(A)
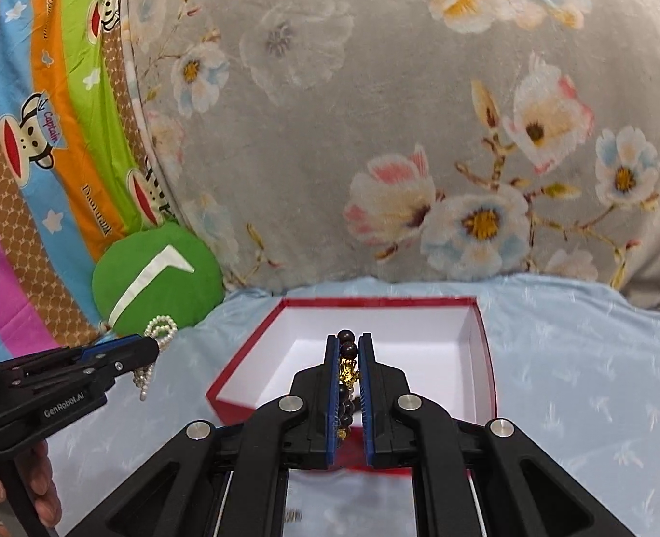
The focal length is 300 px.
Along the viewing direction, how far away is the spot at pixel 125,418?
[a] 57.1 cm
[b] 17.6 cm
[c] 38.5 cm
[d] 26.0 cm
c
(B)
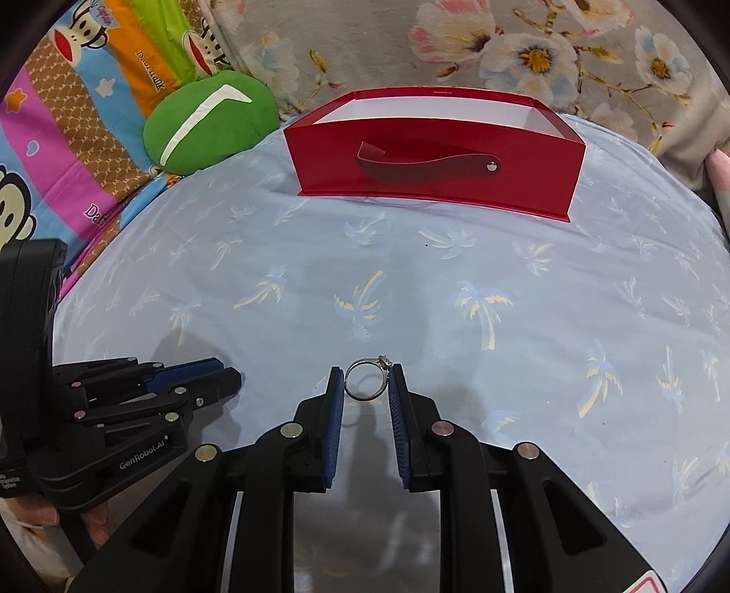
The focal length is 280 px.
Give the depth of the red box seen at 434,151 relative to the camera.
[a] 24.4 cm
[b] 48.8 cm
a
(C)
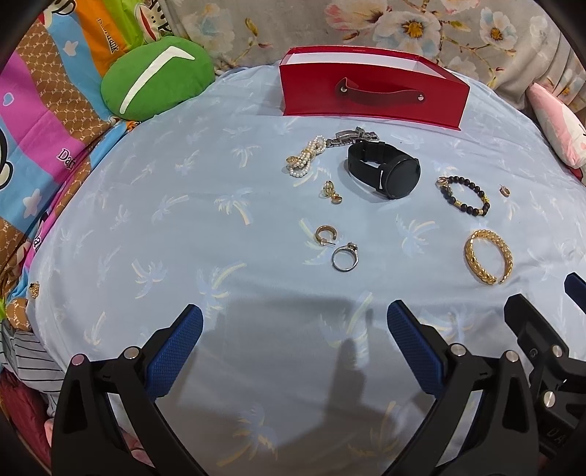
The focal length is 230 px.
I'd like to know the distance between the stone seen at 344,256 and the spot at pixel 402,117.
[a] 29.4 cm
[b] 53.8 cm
a
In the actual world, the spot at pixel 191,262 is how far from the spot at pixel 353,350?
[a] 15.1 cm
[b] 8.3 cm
a
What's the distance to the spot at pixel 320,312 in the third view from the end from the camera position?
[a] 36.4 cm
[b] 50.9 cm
b
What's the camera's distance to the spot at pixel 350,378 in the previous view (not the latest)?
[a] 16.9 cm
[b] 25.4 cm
a
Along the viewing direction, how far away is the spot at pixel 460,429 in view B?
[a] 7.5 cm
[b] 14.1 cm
a
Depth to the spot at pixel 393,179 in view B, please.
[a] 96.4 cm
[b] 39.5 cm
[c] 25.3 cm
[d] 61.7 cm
c
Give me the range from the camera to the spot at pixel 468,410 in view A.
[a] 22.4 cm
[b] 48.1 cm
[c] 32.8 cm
c
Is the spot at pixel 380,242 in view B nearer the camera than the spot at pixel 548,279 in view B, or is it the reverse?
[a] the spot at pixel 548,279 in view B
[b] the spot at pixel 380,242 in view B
a
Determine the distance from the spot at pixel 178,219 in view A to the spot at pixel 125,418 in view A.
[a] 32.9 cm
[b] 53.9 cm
b
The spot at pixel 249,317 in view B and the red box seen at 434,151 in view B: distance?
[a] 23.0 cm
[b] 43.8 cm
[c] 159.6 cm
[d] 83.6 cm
a
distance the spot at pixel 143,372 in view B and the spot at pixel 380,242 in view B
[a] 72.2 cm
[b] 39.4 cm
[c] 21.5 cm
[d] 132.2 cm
c
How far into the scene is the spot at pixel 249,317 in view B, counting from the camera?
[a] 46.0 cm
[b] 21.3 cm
b
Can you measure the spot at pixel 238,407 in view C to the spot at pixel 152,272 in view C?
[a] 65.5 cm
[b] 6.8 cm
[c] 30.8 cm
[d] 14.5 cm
d
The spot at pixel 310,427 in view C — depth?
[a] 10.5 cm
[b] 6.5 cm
a
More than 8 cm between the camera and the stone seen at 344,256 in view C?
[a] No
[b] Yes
b
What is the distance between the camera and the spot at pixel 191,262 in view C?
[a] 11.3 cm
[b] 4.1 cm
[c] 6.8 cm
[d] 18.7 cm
d
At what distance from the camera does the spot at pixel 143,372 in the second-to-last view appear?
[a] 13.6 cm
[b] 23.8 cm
a
